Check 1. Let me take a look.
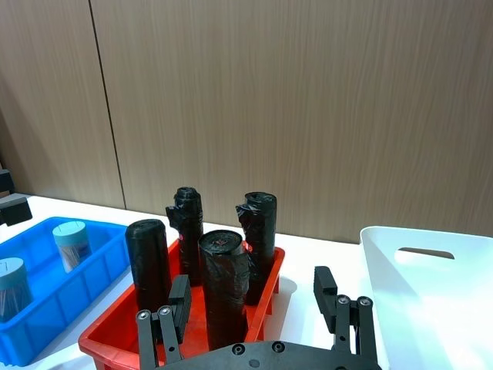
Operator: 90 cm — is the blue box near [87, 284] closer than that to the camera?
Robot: yes
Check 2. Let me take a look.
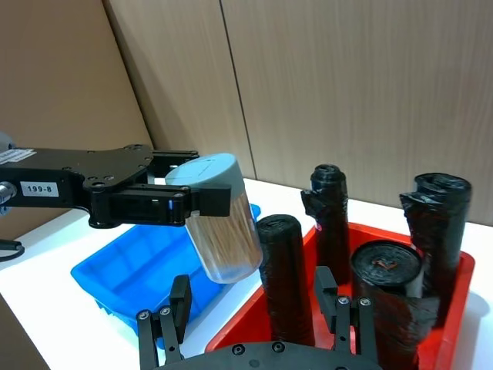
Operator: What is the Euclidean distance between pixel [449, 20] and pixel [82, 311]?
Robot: 63.6 cm
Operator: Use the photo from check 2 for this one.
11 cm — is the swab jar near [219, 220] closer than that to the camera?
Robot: no
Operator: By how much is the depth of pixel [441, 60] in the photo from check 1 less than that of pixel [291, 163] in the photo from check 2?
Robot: 17.7 cm
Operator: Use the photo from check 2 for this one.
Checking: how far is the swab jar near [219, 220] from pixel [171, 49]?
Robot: 62.8 cm
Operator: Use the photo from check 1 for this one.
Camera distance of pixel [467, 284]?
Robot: 42.7 cm
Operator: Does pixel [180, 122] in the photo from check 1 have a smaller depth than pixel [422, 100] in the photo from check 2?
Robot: no
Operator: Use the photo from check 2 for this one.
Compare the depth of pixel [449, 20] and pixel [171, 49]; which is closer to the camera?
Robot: pixel [449, 20]
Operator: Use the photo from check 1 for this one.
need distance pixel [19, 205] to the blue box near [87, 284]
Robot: 25.3 cm
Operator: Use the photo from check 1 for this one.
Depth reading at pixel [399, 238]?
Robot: 43.4 cm
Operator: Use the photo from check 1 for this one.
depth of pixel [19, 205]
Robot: 23.6 cm
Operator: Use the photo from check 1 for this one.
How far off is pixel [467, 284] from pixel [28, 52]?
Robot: 96.0 cm
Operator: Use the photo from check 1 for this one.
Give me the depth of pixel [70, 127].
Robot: 72.9 cm
